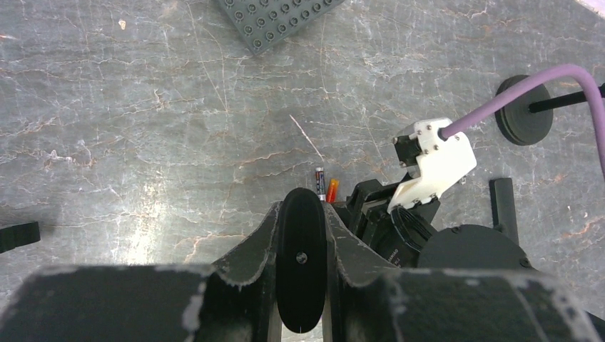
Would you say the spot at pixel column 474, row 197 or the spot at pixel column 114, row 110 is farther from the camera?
the spot at pixel column 474, row 197

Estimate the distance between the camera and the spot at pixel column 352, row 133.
40.0 centimetres

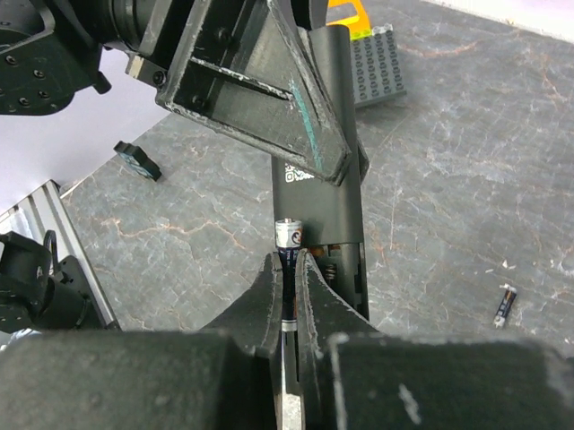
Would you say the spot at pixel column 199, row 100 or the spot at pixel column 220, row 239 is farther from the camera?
the spot at pixel column 220, row 239

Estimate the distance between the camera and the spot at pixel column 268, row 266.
12.6 centimetres

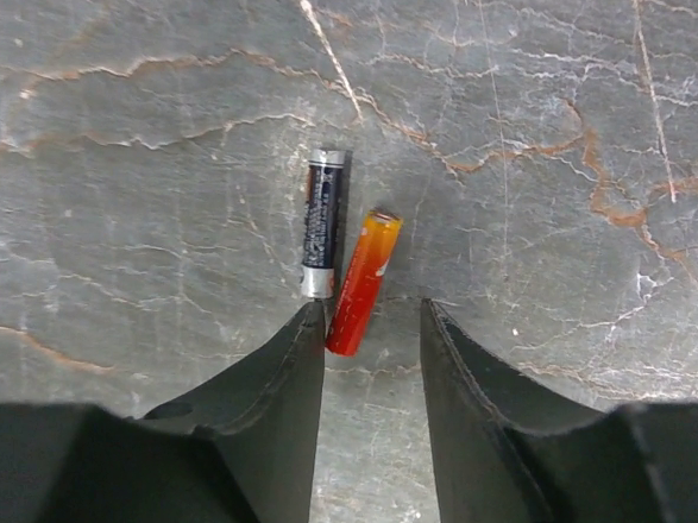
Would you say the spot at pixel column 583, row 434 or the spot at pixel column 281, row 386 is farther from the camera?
the spot at pixel column 281, row 386

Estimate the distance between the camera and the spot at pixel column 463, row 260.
14.9 centimetres

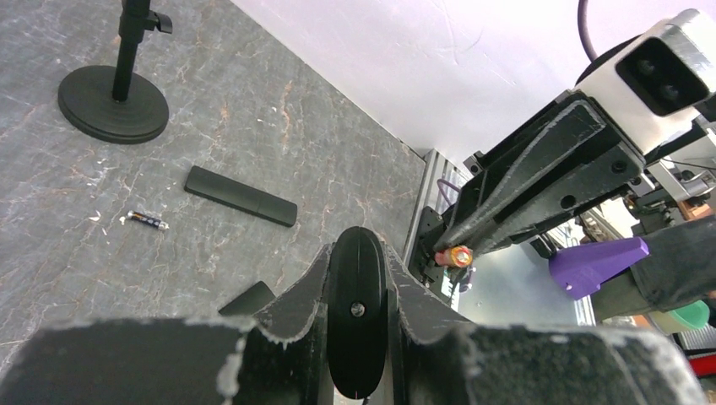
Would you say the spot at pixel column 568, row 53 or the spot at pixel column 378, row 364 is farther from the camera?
the spot at pixel column 568, row 53

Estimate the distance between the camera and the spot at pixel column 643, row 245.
78.7 centimetres

